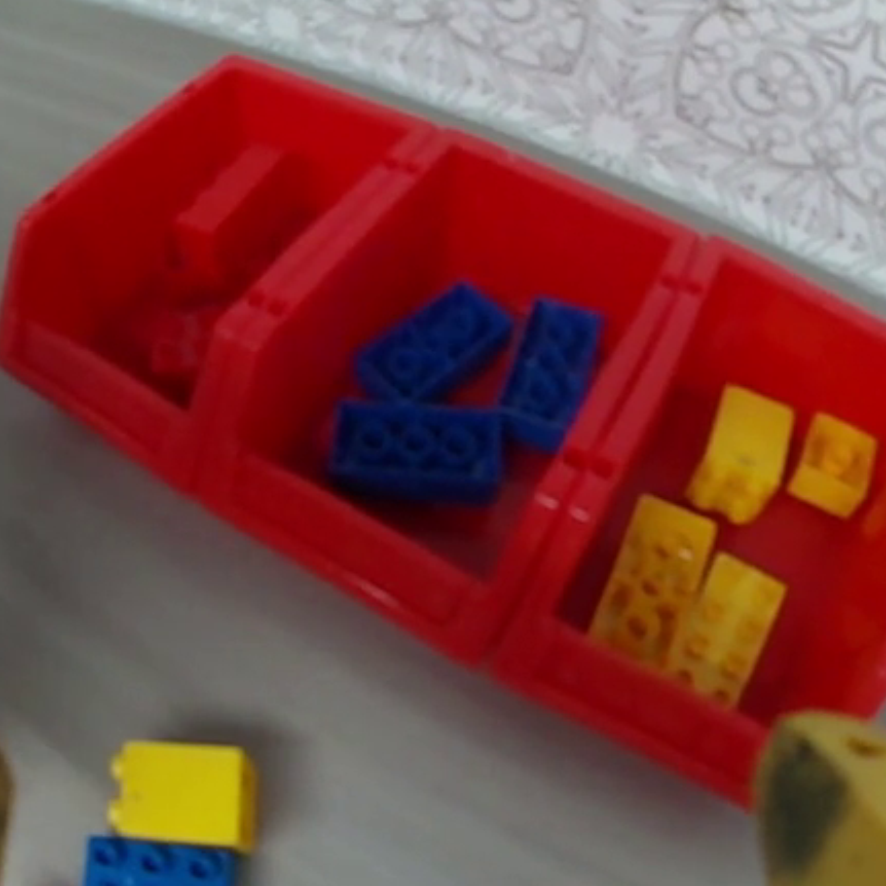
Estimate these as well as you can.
Prompt: If the blue lego brick seen at (x=440, y=344) were spun around to face directly toward the yellow brick seen at (x=183, y=792), which side of the picture would it be facing, left or right?
Response: Left.

Prompt: Which direction, left or right, would a camera pan that heads toward the yellow brick seen at (x=183, y=792)?
Response: Left.

Prompt: If the two objects were actually the same size, which would look smaller in the image, the yellow brick seen at (x=183, y=792) or the blue lego brick seen at (x=440, y=344)?
Response: The blue lego brick.

Prompt: Which statement about distance from the camera is true: the blue lego brick seen at (x=440, y=344) is nearer or the yellow brick seen at (x=183, y=792) is nearer?
Response: The yellow brick is nearer.

